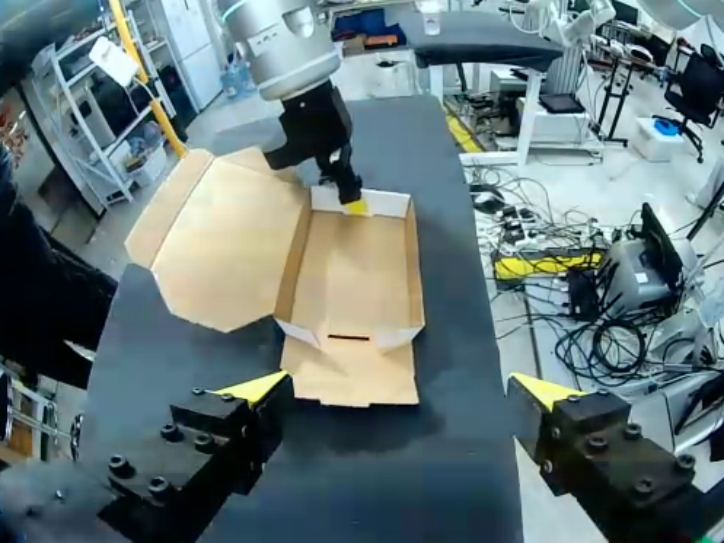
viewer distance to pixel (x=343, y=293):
36 cm
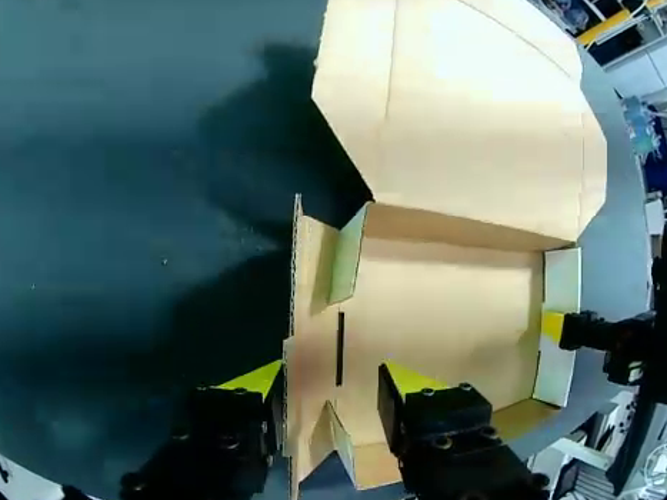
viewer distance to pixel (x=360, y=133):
12 cm
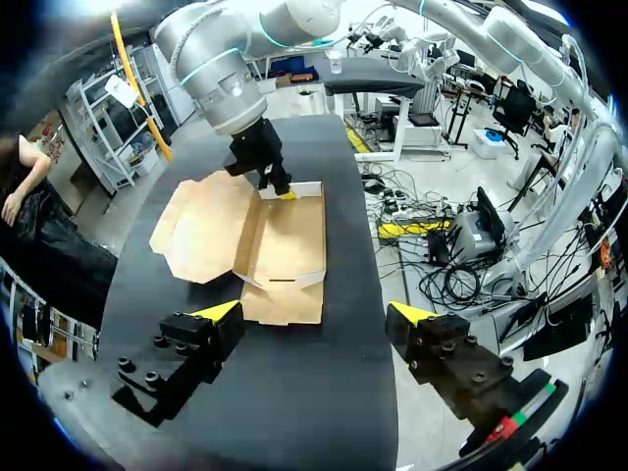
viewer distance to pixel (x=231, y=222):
35 cm
